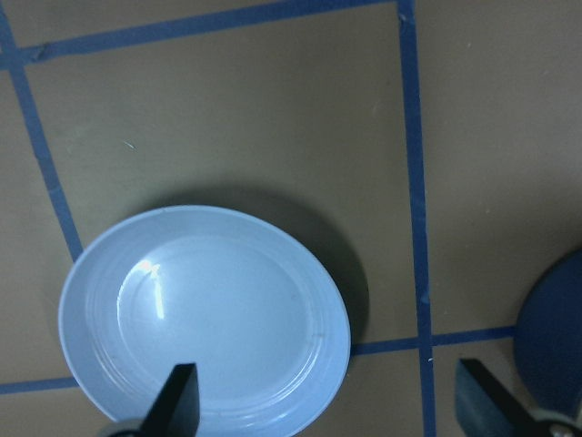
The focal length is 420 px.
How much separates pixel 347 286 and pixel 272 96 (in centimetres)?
14.0

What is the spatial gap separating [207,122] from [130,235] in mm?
90

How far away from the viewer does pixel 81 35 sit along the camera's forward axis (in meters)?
0.248

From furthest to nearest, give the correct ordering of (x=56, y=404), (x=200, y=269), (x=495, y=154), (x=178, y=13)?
(x=56, y=404) → (x=200, y=269) → (x=495, y=154) → (x=178, y=13)

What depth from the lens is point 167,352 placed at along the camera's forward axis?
1.035ft

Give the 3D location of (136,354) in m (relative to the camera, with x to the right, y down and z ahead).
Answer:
(-0.120, 0.105, 0.316)

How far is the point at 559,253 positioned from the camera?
28.9cm

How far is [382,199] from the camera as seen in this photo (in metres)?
0.278

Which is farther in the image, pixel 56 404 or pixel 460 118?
pixel 56 404

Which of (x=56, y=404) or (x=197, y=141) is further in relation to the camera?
(x=56, y=404)

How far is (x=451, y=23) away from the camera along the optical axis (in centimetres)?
24.2

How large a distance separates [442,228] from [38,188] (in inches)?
10.69

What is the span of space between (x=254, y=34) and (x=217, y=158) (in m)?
0.078

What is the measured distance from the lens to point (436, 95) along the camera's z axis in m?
0.256

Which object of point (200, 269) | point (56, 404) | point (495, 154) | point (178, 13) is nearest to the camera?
point (178, 13)

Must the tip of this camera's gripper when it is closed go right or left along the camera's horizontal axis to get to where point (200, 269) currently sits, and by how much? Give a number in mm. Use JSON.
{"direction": "left", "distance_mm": 78}

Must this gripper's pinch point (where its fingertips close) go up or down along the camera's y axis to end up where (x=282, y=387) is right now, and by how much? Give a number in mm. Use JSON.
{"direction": "down", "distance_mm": 71}

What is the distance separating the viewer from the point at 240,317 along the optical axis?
30.5 centimetres

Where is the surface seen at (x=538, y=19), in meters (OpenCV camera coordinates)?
(0.140, -0.113, 0.241)

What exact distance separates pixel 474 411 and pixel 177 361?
0.242m

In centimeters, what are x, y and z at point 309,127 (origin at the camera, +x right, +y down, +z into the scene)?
(0.8, -5.5, 26.3)

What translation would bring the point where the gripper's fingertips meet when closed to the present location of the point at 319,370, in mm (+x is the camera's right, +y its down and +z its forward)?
(6, 54, 148)

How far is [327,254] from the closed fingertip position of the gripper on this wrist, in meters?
0.137

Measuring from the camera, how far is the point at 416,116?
0.854ft

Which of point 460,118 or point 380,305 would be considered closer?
point 460,118

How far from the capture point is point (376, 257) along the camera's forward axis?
0.957 ft

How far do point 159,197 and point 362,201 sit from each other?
135mm
